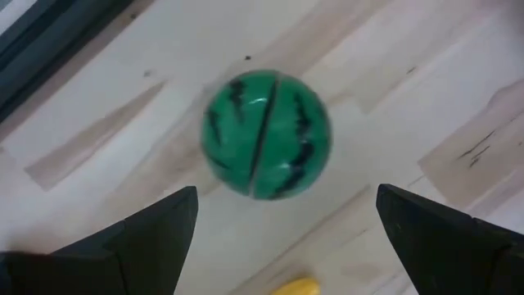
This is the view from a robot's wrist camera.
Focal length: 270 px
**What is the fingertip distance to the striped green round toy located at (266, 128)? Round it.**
It measures 1 in.

